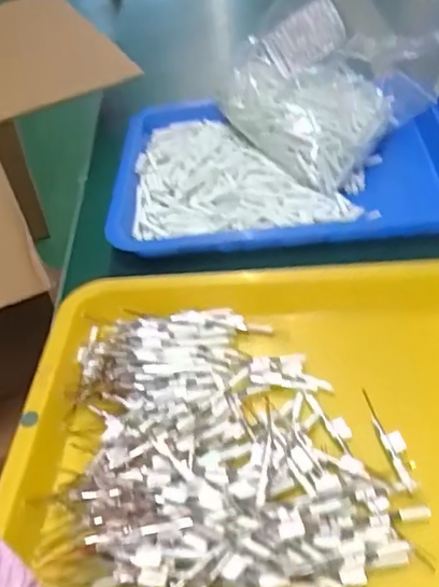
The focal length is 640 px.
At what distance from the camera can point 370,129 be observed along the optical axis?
0.619 m

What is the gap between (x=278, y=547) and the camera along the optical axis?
1.145ft

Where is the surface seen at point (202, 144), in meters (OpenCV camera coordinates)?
(-0.017, -0.151, 0.653)

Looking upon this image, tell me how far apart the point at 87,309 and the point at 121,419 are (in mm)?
101

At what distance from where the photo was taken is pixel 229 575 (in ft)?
1.070

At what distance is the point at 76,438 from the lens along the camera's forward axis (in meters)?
0.420

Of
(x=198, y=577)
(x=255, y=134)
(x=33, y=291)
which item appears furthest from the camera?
(x=33, y=291)

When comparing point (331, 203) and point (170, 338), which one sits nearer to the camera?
point (170, 338)

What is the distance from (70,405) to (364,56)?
1.446 feet

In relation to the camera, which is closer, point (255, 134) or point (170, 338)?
point (170, 338)

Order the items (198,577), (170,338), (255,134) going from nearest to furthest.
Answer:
(198,577) → (170,338) → (255,134)

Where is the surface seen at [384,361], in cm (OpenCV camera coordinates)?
(13.2, 5.4, 50.8)

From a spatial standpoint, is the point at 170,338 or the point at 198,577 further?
the point at 170,338

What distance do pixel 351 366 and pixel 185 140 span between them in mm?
311

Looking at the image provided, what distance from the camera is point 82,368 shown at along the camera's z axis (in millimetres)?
472

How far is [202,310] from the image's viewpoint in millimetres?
497

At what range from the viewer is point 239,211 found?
58.6 centimetres

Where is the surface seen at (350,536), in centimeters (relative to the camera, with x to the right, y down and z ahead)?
(7.3, 13.6, 35.2)

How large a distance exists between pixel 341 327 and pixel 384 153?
9.00 inches

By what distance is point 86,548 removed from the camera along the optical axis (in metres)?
0.372

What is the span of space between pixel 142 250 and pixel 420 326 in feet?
0.780

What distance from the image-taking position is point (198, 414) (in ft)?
1.363

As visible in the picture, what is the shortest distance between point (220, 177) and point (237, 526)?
14.55 inches
